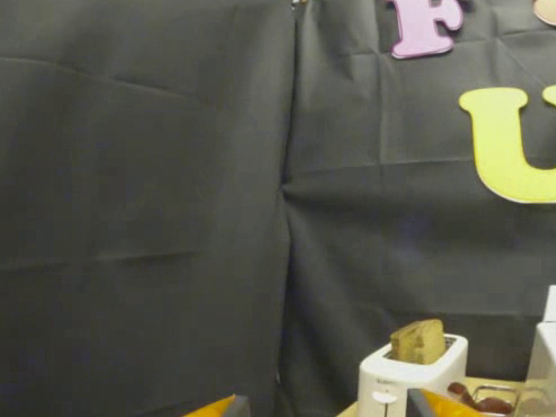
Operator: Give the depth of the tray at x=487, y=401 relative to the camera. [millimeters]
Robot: 389 mm
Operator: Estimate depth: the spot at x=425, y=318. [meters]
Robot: 0.763 m
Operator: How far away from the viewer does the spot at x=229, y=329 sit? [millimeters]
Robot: 798 mm
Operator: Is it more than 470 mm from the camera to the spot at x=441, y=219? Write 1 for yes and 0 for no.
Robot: 1
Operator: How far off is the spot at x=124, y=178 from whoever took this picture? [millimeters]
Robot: 664 mm
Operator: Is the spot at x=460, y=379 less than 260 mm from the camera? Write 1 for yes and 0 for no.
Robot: 0
